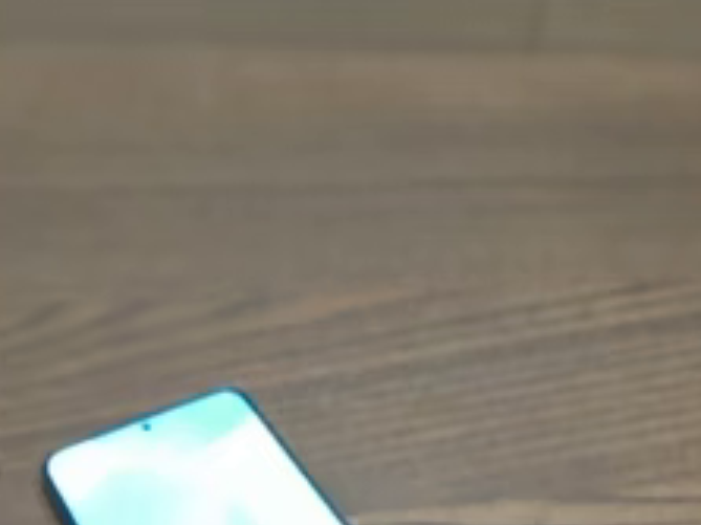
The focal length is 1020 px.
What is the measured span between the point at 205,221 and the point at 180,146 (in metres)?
0.070

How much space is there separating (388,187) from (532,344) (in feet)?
0.422

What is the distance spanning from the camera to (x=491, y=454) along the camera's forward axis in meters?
0.376

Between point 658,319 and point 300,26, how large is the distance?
0.309 meters

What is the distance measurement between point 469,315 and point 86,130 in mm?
228

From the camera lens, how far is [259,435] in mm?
360

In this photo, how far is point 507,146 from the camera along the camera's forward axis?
1.868 ft

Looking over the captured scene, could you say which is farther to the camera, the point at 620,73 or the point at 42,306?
the point at 620,73

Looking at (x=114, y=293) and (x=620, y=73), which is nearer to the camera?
(x=114, y=293)

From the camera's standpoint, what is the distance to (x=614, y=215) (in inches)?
20.52

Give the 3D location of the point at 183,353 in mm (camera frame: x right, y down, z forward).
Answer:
(-64, 35, 405)

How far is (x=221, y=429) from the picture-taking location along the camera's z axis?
36.1 cm

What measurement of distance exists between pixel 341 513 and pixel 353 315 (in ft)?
0.347

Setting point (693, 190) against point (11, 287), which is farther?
point (693, 190)

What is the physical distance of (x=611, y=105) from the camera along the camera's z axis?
0.625 metres

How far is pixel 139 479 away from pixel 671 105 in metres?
0.435

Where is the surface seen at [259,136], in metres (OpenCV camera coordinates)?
(-0.048, -0.067, 0.547)

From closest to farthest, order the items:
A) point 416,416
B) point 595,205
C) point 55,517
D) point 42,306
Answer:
point 55,517
point 416,416
point 42,306
point 595,205

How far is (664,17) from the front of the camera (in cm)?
68.6

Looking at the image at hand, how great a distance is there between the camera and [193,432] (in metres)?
0.359

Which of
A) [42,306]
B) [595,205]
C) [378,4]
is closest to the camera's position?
[42,306]

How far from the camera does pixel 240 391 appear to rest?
0.377 m

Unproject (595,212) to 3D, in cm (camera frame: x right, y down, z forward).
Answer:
(12.7, -2.6, 52.2)
